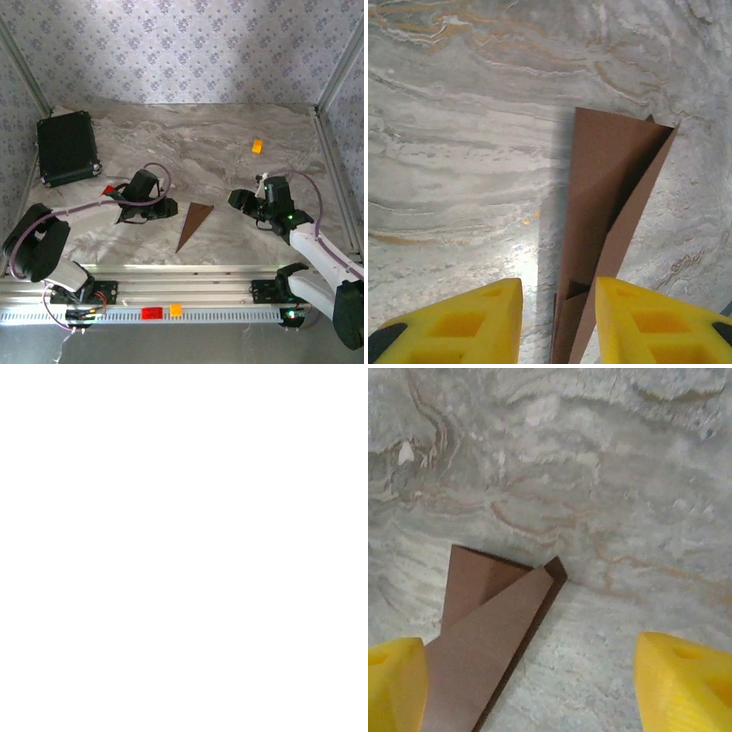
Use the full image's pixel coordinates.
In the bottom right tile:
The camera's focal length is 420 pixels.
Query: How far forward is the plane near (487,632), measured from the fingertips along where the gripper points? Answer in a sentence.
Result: The forward offset of the plane near (487,632) from the gripper's fingertips along the tool axis is 10.5 centimetres.
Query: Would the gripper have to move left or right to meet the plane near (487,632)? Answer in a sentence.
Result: The plane near (487,632) is positioned to the gripper's left.
